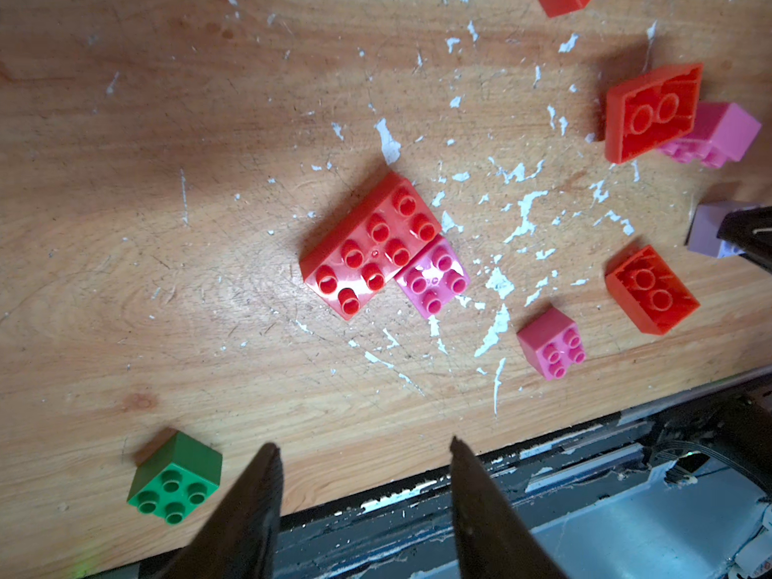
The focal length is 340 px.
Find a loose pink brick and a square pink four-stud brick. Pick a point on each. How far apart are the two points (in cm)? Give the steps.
Loose pink brick: at (552, 342), depth ≈ 21.6 cm
Square pink four-stud brick: at (434, 277), depth ≈ 17.2 cm
Gap in the image plane ≈ 9.3 cm
Depth gap = 21.6 - 17.2 = 4.4 cm
Total distance = √(gap in the image plane² + depth gap²) = √(9.3² + 4.4²) = 10.3 cm
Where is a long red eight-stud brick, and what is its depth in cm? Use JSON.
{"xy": [362, 246], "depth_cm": 15.4}
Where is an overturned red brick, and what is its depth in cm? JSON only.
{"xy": [653, 111], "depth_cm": 16.7}
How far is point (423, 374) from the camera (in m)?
0.221
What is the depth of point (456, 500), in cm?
8.4
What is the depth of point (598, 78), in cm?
17.7
